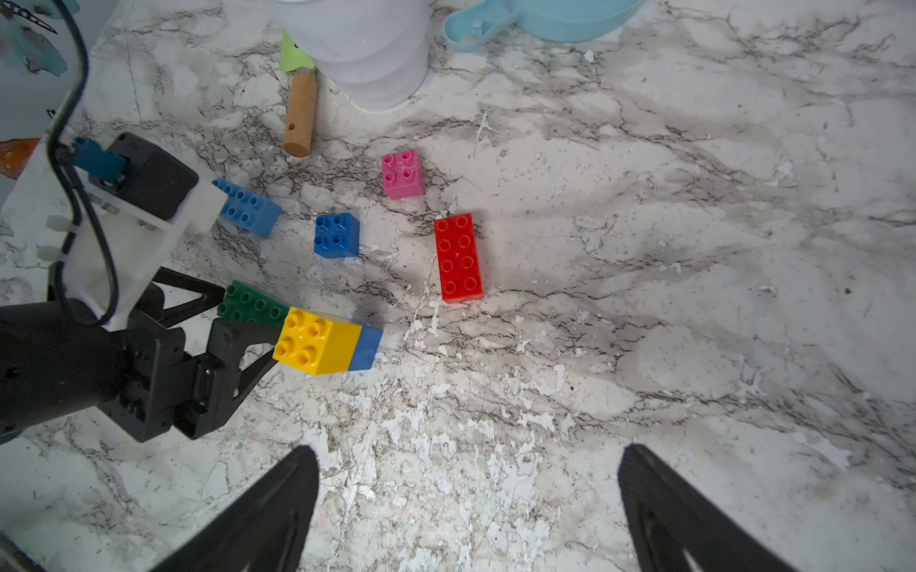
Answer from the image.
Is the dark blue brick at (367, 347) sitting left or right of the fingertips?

Left

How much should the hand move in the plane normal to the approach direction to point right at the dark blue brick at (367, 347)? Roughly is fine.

Left by 7 cm and down by 6 cm

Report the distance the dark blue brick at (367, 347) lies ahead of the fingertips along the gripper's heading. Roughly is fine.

14 cm

